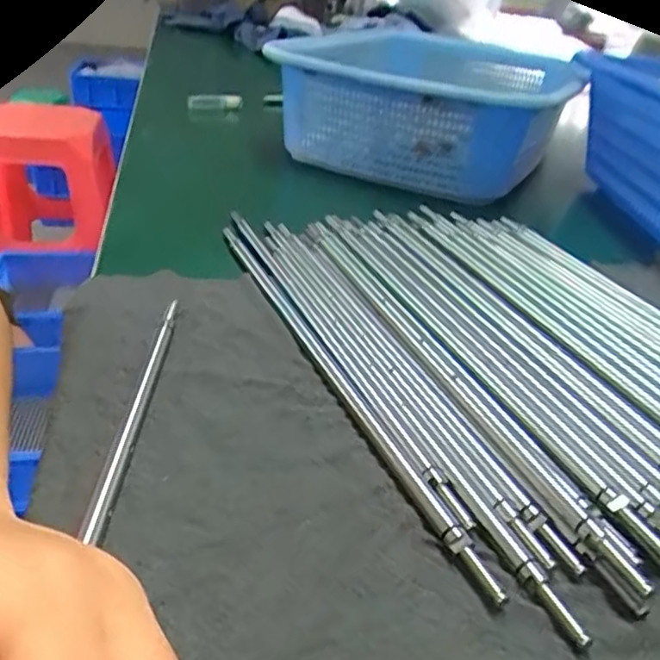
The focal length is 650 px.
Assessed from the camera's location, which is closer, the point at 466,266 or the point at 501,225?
the point at 501,225

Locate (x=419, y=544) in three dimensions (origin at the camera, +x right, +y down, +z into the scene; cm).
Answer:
(2.9, 7.0, 21.1)

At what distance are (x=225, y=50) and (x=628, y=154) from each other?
70.2 centimetres

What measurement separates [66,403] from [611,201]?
17.54 inches

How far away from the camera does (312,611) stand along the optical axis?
0.185m

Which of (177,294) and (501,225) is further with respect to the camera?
(501,225)

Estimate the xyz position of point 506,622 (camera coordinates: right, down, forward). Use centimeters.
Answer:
(5.1, 8.5, 18.9)

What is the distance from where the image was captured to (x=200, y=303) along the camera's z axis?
31.9 cm

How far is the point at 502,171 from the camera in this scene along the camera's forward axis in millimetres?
467

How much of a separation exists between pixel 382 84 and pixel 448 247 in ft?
0.409

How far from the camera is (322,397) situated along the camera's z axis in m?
0.270

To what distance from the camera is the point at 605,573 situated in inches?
8.02

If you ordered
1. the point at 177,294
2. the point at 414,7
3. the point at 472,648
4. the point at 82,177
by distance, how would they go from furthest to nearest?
the point at 82,177
the point at 414,7
the point at 177,294
the point at 472,648

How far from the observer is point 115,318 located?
0.304 metres

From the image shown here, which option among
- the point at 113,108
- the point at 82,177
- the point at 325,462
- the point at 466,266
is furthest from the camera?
the point at 113,108

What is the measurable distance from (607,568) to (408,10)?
1026mm

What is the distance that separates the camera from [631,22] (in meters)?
0.813

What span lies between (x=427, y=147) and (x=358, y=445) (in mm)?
279

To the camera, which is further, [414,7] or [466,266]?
[414,7]

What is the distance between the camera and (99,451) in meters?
0.229

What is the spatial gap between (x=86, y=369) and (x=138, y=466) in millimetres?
63

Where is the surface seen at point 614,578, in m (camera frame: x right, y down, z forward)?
(0.088, 0.077, 0.201)

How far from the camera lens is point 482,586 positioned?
196 millimetres
